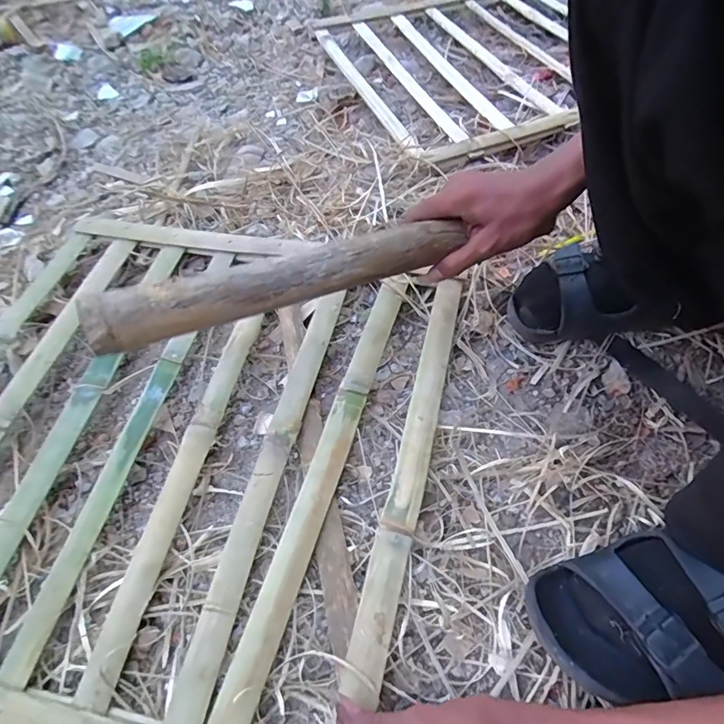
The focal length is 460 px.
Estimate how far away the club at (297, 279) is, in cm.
36.2
